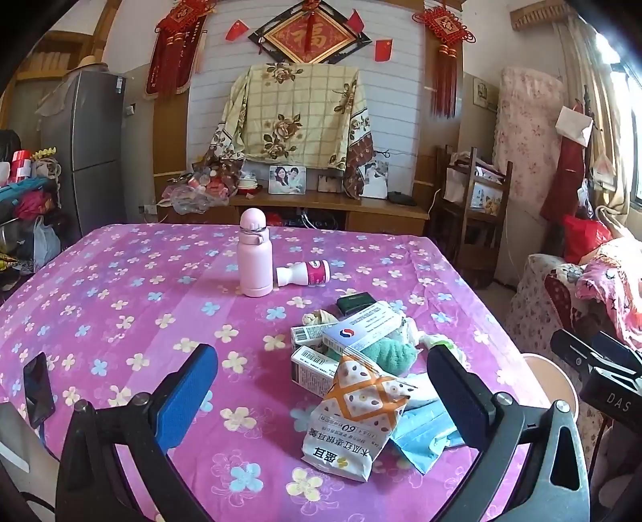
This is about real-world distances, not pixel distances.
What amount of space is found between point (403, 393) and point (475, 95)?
226.4 cm

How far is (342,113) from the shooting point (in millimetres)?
1337

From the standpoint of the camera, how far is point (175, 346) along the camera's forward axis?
334 millimetres

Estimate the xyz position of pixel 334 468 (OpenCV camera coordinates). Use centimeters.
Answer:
(1.4, 19.8, 19.6)

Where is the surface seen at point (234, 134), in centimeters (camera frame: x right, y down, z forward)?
(-56.2, -92.4, 135.4)

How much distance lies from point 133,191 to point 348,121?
186.4 cm

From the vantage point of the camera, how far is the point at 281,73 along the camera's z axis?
47.15 inches

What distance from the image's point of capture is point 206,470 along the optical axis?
0.180 meters

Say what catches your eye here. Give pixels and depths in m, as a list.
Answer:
- snack bag [353, 418]: 0.210 m
- table [120, 289]: 0.440 m

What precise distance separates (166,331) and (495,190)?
5.913 feet

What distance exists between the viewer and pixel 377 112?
1.449 metres

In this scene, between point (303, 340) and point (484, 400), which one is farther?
point (303, 340)

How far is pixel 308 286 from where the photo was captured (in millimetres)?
524

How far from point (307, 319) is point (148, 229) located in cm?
83.9

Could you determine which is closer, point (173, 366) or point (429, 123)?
point (173, 366)

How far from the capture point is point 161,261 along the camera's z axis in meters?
0.578

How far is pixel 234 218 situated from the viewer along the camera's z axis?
56.68 inches

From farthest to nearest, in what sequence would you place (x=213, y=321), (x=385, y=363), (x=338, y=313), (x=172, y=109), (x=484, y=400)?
(x=172, y=109), (x=338, y=313), (x=213, y=321), (x=385, y=363), (x=484, y=400)
